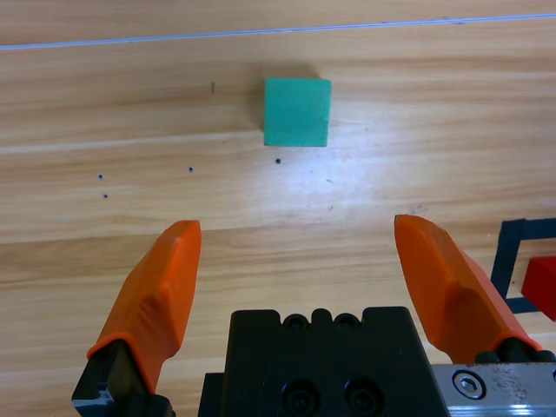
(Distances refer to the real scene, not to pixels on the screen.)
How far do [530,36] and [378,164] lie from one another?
13.3 centimetres

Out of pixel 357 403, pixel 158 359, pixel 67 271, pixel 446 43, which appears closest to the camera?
pixel 357 403

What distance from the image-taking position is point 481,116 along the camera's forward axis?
25.5cm

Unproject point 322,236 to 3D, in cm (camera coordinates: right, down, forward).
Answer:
(3.8, 2.2, 29.0)

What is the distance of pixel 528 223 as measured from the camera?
29.2 cm

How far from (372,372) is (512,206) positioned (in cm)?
28.7

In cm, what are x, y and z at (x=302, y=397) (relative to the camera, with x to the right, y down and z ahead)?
(0.5, 3.5, 6.3)

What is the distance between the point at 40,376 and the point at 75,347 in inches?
2.18

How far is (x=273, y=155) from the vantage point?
10.29 inches

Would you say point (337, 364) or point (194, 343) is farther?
point (194, 343)

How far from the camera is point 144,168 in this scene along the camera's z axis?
0.856 ft

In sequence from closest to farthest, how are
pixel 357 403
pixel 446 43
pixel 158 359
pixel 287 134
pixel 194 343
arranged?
pixel 357 403 → pixel 158 359 → pixel 287 134 → pixel 446 43 → pixel 194 343

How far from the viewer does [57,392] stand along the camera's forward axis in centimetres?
34.7

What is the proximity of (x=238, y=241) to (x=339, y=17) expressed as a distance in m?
0.182

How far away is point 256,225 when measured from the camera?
0.929 feet

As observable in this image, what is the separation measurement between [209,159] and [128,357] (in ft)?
0.637

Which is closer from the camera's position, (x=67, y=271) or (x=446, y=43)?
(x=446, y=43)

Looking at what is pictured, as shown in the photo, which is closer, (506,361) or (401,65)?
(506,361)

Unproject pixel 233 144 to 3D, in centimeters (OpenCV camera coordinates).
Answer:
(-3.3, -5.0, 25.7)

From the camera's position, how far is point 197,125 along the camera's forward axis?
0.821 feet

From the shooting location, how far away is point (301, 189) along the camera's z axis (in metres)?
0.273

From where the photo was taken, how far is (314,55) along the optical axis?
0.771ft

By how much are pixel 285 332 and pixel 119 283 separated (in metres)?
0.269
